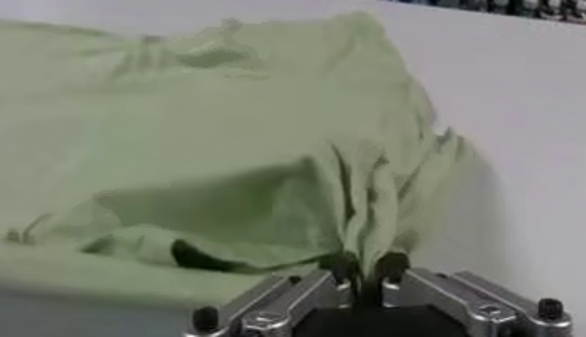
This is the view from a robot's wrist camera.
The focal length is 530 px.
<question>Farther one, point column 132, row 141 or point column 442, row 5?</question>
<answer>Point column 442, row 5.</answer>
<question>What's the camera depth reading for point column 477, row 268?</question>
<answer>~286mm.</answer>
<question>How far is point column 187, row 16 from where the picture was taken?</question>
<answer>~586mm.</answer>
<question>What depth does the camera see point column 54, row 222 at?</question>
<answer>~300mm.</answer>
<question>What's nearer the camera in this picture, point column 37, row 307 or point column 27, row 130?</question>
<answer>Point column 37, row 307.</answer>
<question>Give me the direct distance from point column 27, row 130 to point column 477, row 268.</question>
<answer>~310mm.</answer>
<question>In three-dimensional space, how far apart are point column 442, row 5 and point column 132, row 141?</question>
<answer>~1205mm.</answer>
